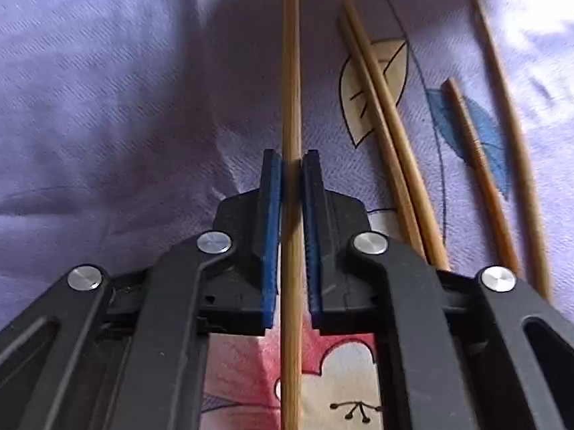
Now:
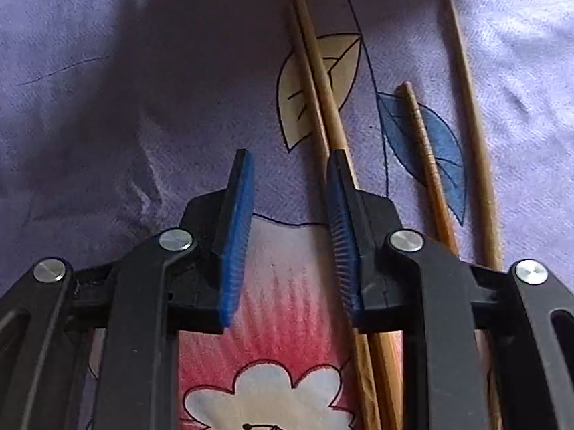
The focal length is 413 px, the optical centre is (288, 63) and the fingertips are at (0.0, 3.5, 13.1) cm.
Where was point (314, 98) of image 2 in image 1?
[373, 98]
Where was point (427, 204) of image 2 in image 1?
[476, 184]
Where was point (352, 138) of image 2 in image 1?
[409, 130]
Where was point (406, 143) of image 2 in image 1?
[454, 132]
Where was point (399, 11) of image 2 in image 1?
[437, 16]
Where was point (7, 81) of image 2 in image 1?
[69, 101]
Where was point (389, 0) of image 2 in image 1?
[427, 6]
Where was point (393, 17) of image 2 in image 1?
[432, 22]
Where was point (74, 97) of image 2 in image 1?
[144, 112]
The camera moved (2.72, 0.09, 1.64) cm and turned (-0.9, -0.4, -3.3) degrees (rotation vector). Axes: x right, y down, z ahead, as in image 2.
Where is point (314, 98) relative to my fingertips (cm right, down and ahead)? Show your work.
Same point in image 1: (373, 98)
Lens distortion: small
Corrected for the turn = (373, 98) rotated by (0.9, 0.4, 3.3) degrees = (374, 96)
Shift in x = 374 - 314 = 60 px
Pixels from centre = 374 - 288 = 86 px
Depth = (focal length × move right - pixels from centre × move ahead) / shift = (413 × 2.72 - 86 × 1.64) / 60 = (1123.36 - 141.04) / 60 = 982.32 / 60 = 16.4 cm
Right of the camera = (x - centre x) × depth / focal length = (314 - 288) × 16.4 / 413 = 1.0 cm
Down from the camera = (y - centre y) × depth / focal length = (98 - 63) × 16.4 / 413 = 1.4 cm
Offset = (right, down, depth) - fingertips = (1.0, 1.4, 16.4) - (0.0, 3.5, 13.1) = (1.0, -2.1, 3.3) cm
Between the fingers? no
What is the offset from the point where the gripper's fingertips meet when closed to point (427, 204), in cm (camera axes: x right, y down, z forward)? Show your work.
Same point in image 1: (476, 184)
Lens distortion: too large to triangulate
Depth by eye ≈ 14.8 cm
Right of the camera ≈ 5.4 cm
Down from the camera ≈ 5.5 cm
Offset = (right, down, depth) - fingertips = (5.4, 5.5, 14.8) - (0.0, 3.5, 13.1) = (5.4, 2.0, 1.7) cm
Between the fingers? no
